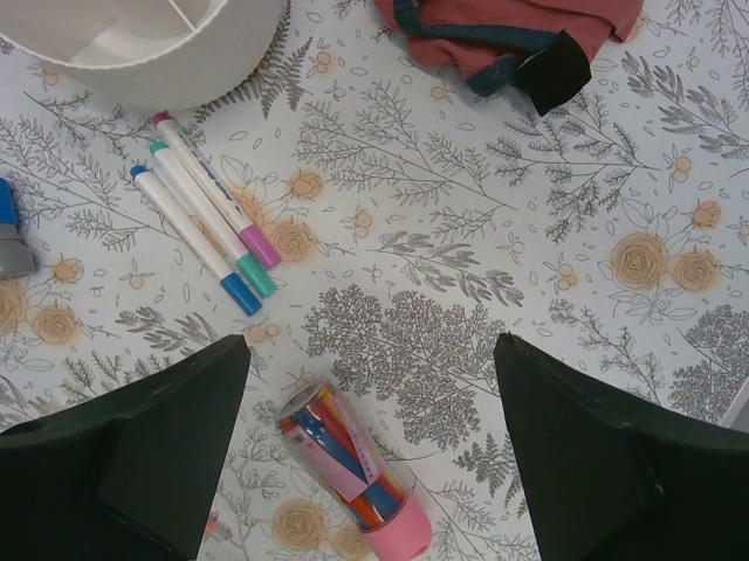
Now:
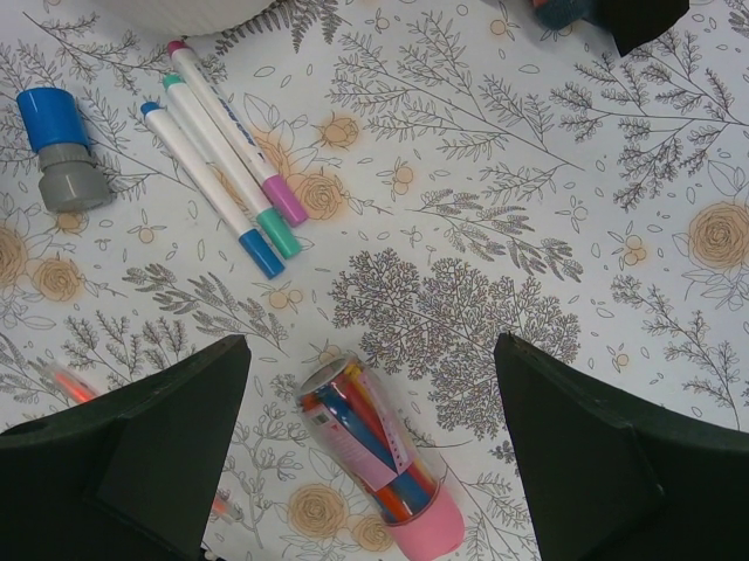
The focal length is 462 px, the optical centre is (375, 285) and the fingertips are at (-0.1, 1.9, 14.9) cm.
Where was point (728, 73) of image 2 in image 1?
[632, 125]
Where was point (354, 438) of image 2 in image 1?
[327, 454]
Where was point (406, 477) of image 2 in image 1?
[376, 487]
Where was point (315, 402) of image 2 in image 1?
[292, 424]
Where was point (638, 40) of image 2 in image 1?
[555, 102]
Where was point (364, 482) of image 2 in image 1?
[339, 493]
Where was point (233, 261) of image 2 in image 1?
[215, 301]
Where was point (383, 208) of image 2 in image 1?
[347, 250]
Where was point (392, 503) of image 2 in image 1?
[365, 511]
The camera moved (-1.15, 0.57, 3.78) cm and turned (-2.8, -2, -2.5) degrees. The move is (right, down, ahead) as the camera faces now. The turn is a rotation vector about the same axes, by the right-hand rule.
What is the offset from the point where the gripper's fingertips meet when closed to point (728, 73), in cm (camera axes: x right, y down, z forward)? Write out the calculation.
Match in image 1: (632, 125)
Lens distortion: small
Without the rotation = (632, 125) rotated by (2.8, 2, 2.5) degrees = (666, 108)
Shift in x = 666 - 728 = -62 px
Pixels from centre = 666 - 375 = 291 px
Depth = (focal length * move right - pixels from centre * move ahead) / shift = (462 * (-1.15) - 291 * 3.78) / (-62) = (-531.3 - 1099.98) / (-62) = -1631.28 / (-62) = 26.3 cm
Right of the camera ≈ 20.4 cm
Down from the camera ≈ -12.3 cm
From the fingertips = (right, down, depth) - fingertips = (20.4, -12.3, 26.3) - (-0.1, 1.9, 14.9) = (20.5, -14.2, 11.4) cm
Would closing now pinch that exact spot? no
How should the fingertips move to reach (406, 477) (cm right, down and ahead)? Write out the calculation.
Match in image 1: (376, 487)
Lens distortion: small
Without the rotation = (376, 487) rotated by (2.8, 2, 2.5) degrees = (384, 461)
Shift in x = 384 - 406 = -22 px
Pixels from centre = 384 - 375 = 9 px
Depth = (focal length * move right - pixels from centre * move ahead) / shift = (462 * (-1.15) - 9 * 3.78) / (-22) = (-531.3 - 34.02) / (-22) = -565.32 / (-22) = 25.7 cm
Right of the camera = (x - centre x) * depth / focal length = (406 - 375) * 25.7 / 462 = 1.7 cm
Down from the camera = (y - centre y) * depth / focal length = (477 - 285) * 25.7 / 462 = 10.7 cm
From the fingertips = (right, down, depth) - fingertips = (1.7, 10.7, 25.7) - (-0.1, 1.9, 14.9) = (1.8, 8.8, 10.8) cm
Would closing now pinch that exact spot? no
